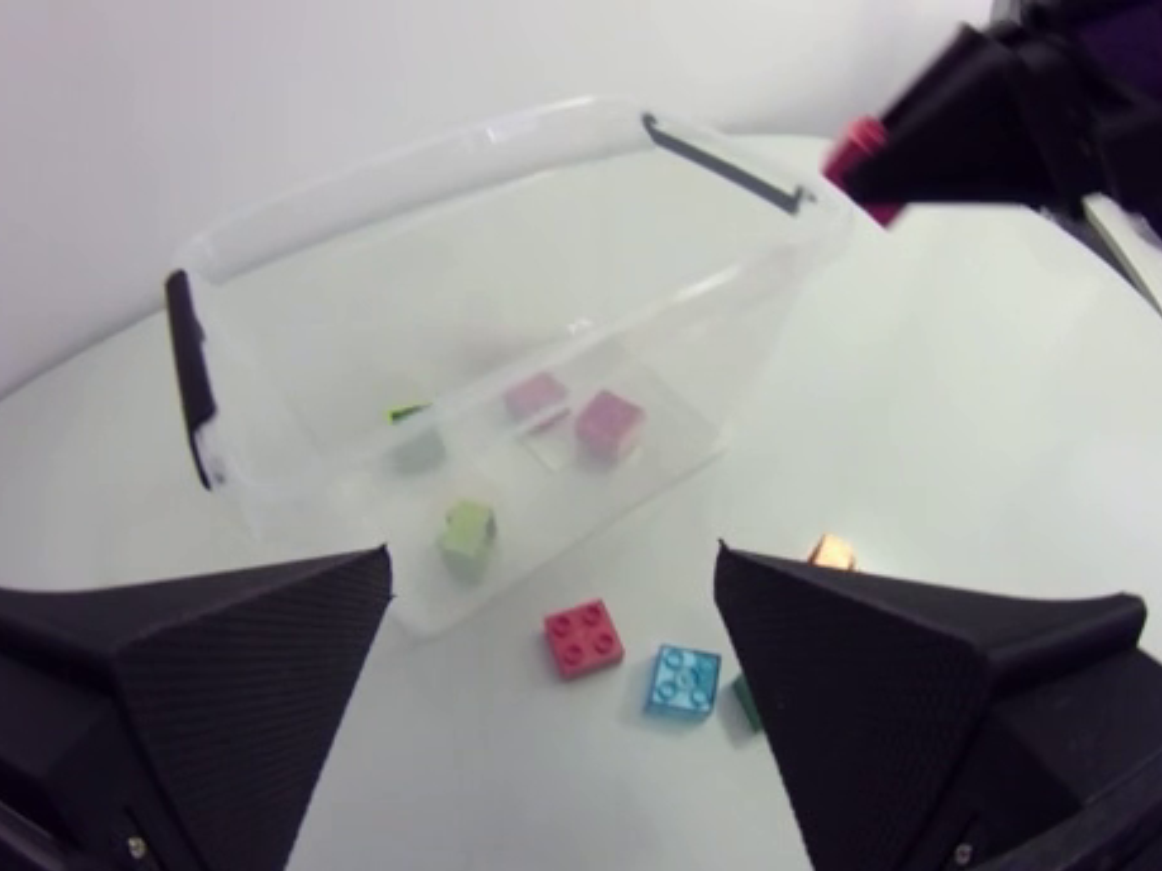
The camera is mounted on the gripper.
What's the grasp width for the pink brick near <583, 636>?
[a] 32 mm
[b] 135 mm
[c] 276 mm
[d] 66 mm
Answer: a
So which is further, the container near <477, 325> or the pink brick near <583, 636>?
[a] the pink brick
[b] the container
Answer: b
